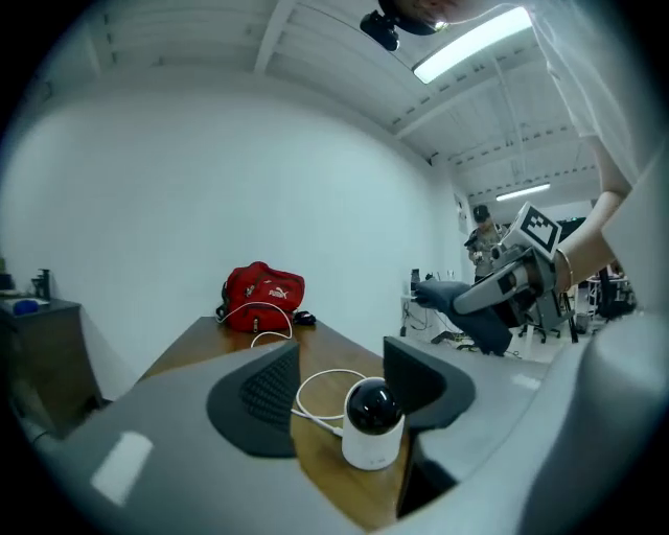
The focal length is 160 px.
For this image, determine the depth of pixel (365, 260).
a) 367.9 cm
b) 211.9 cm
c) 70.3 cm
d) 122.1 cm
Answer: d
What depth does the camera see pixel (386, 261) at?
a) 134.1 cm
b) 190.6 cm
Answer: a
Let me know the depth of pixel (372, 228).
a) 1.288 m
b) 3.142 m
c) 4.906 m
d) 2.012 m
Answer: a
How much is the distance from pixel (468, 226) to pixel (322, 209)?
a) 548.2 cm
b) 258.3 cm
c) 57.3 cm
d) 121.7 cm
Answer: b
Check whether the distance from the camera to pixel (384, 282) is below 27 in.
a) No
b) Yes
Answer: a
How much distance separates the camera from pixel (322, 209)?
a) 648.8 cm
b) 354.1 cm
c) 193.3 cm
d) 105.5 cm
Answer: d
